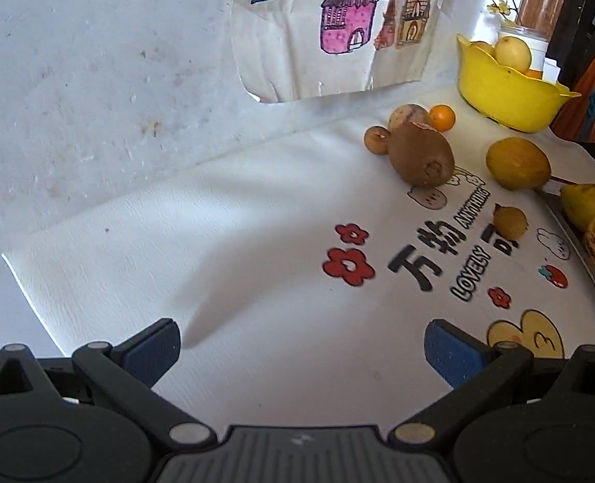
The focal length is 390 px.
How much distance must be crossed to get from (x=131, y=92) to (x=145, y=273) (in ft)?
0.346

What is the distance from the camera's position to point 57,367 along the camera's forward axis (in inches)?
3.28

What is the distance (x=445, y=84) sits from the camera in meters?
0.583

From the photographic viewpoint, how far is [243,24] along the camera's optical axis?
8.73 inches

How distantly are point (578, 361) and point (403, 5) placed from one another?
39.8 cm

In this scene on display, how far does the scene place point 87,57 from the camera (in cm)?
16.1

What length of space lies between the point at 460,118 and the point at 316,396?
0.466 m

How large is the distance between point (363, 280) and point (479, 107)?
1.454ft

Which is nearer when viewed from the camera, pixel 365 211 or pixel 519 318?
pixel 519 318

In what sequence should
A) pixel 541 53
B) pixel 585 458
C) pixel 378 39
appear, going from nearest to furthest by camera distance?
pixel 585 458 < pixel 378 39 < pixel 541 53

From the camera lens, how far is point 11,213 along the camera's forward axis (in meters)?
0.171

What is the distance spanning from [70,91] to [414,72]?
0.433 meters

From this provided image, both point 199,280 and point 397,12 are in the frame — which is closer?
point 199,280

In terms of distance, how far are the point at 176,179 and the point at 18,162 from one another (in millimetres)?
110

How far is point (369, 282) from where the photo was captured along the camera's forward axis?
216 mm

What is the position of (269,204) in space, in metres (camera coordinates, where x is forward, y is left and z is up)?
(0.251, 0.018, 0.024)

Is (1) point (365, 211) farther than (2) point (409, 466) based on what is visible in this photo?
Yes

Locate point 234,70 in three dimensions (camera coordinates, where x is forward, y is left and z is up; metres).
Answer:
(0.246, 0.044, 0.119)

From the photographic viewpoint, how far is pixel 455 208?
0.985ft

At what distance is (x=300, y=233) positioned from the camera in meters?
0.235

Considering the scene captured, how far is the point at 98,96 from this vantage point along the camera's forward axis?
0.593ft

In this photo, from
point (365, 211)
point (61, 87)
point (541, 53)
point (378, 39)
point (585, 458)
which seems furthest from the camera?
point (541, 53)

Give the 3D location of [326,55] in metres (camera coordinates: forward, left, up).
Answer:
(0.301, -0.024, 0.159)
